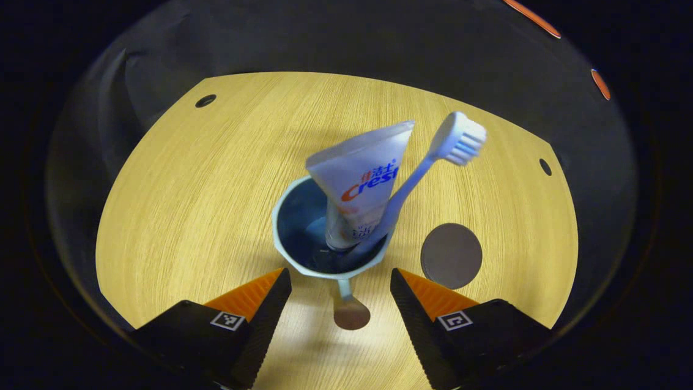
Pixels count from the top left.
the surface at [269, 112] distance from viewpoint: 0.35 metres.
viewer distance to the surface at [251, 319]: 0.07 metres.
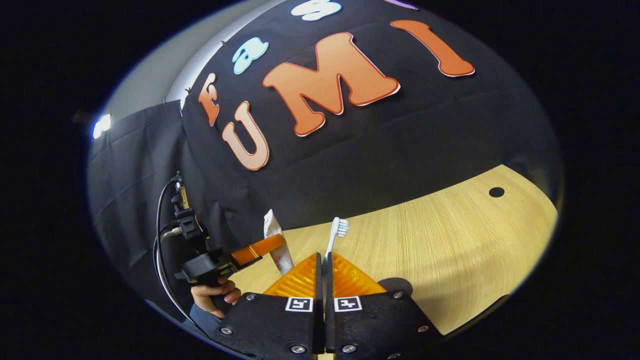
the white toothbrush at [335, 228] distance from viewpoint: 0.15 metres.
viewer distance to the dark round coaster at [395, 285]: 0.22 metres.
